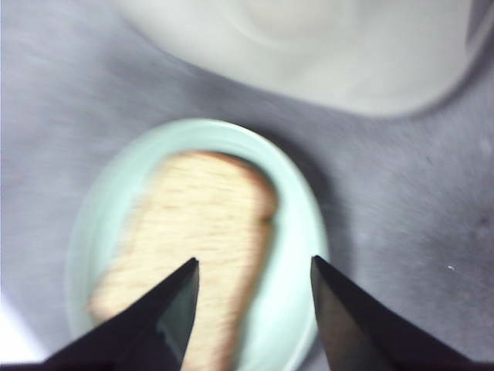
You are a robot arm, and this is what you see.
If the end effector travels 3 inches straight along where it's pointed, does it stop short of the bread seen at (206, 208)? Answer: yep
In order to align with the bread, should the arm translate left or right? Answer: left
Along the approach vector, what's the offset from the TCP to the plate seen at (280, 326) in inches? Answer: 2.8
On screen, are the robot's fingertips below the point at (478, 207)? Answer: yep
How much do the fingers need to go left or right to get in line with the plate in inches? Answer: 0.7 right
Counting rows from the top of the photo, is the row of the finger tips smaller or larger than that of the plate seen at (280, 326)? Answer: smaller
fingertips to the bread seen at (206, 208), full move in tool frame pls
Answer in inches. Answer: 1.3 left / 1.2 down / 4.5 forward
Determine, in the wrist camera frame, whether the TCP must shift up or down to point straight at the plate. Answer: down
